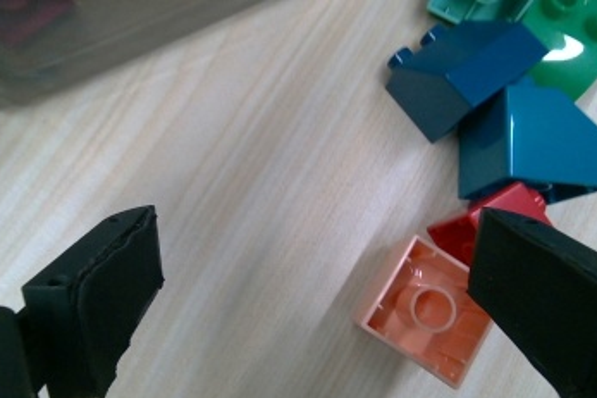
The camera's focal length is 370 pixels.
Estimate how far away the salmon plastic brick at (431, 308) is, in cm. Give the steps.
Actual size: about 3.1 cm
Endpoints: (403, 353), (460, 265)
Size in pixels = sqrt((460 - 403)^2 + (353 - 265)^2) = 105 px
Distance from the camera = focal length * actual size / size in pixels = 370 * 3.1 / 105 = 10.9 cm
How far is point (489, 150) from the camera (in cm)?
11.8
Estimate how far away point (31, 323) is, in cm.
6.1
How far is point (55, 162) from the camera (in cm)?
14.2
